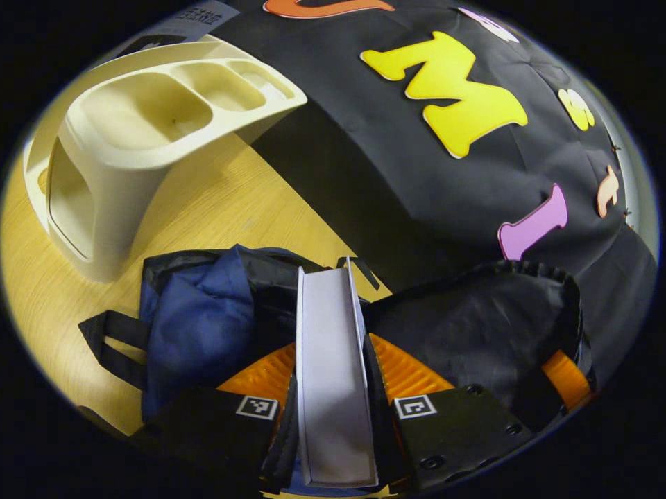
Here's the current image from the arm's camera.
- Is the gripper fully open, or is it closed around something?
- Closed around an object.
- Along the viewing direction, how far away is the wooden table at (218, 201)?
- around 27.8cm
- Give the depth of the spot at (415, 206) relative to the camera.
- around 46.0cm
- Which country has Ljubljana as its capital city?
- Slovenia.
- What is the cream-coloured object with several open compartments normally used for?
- It is normally used for holding and organising small items.
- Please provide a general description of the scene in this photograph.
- A gripper with orange fingers holds a white, book-like object above a blue and black fabric bag on a wooden surface. A cream-coloured moulded holder with several compartments stands at the left. Black material decorated with colourful letters covers much of the upper right.
